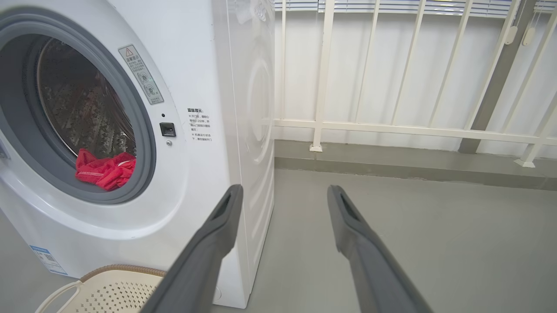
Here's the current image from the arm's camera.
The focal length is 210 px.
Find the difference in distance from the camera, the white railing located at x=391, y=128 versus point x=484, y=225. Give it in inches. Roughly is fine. 14
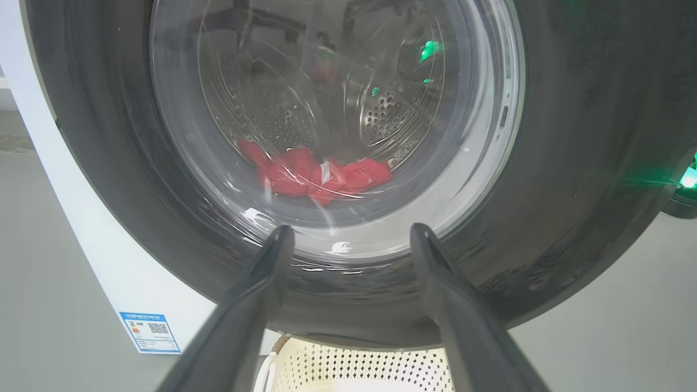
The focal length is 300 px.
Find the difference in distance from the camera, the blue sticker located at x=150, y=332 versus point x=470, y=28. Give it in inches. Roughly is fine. 8
